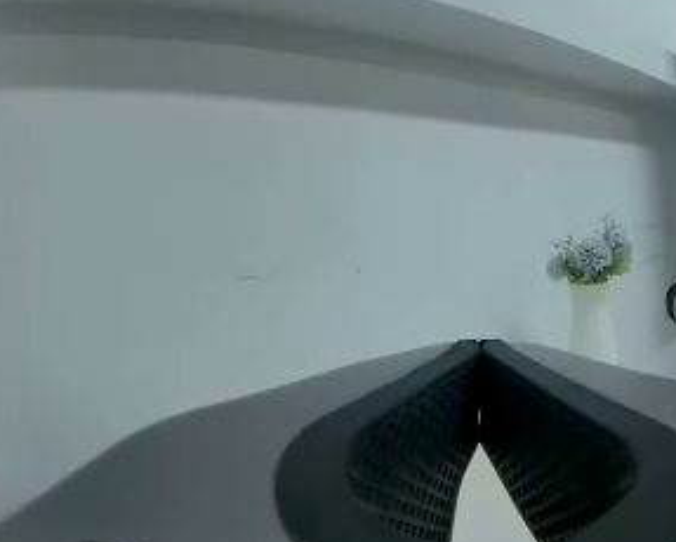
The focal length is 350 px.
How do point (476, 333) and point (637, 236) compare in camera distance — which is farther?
point (637, 236)

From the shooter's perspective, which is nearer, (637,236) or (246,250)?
(246,250)

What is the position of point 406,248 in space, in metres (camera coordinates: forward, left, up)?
(0.652, -0.122, 0.038)

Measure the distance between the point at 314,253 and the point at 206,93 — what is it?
1.049 ft

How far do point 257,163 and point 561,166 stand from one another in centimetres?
68.4

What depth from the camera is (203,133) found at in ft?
1.868

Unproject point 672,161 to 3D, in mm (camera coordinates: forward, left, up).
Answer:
(825, -1141, 317)

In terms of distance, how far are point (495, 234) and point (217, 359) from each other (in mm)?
555

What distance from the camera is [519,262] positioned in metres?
0.704

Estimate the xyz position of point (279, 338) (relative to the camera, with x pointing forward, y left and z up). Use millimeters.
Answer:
(620, 95, -108)

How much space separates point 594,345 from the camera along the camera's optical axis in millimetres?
505

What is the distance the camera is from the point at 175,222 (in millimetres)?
575

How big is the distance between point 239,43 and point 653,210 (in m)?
1.206

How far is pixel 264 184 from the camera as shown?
1.957ft

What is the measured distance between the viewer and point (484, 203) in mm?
678

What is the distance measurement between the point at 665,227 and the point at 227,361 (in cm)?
124.5

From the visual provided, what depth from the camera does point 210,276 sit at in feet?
1.945

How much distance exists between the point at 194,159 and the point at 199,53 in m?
0.182

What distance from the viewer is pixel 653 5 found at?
57.1 cm

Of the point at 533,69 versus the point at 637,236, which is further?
the point at 637,236

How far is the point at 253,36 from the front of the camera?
56.3 centimetres
